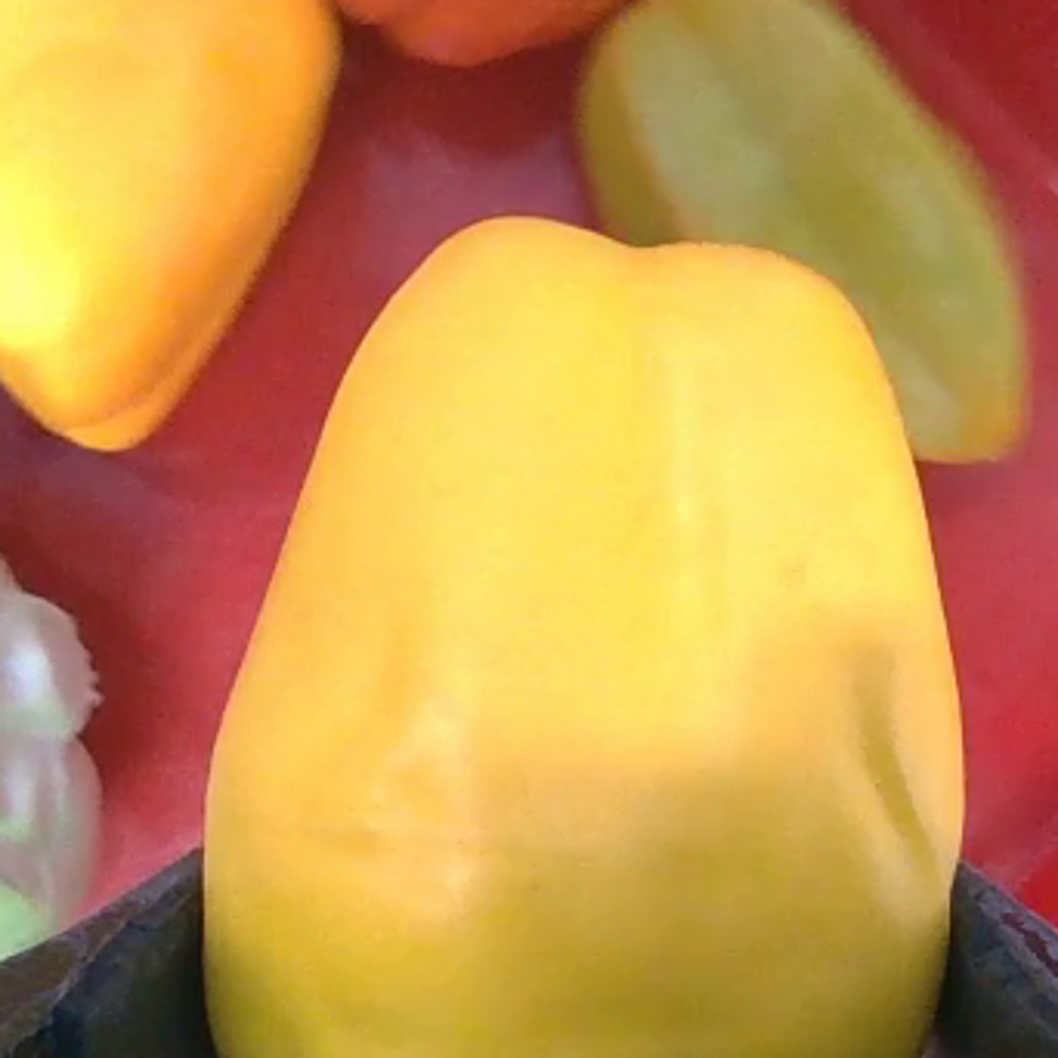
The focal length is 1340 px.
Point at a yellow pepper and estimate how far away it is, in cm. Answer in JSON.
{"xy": [580, 728], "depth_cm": 10.3}
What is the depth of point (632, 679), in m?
0.104
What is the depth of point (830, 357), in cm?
11.3
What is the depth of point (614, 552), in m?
0.104
